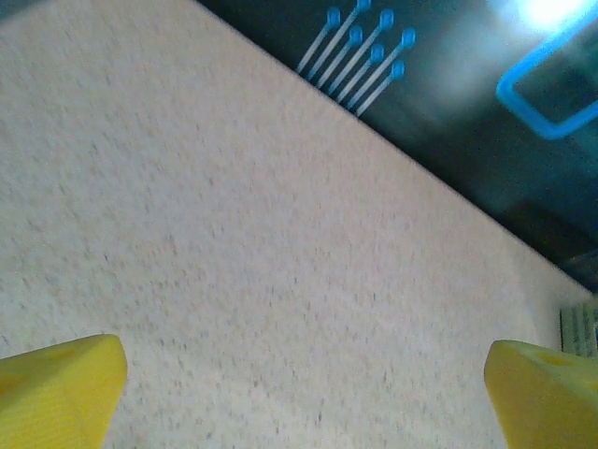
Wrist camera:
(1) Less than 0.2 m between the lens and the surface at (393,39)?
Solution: no
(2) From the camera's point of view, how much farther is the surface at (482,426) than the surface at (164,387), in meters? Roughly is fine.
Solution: Roughly 0.14 m farther from the camera.
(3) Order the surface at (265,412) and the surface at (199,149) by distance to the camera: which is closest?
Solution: That would be the surface at (265,412).
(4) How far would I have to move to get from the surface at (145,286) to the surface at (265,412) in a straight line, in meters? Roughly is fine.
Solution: approx 0.13 m
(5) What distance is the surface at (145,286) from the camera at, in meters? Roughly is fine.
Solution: Depth: 0.28 m.
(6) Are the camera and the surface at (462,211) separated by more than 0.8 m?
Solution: no
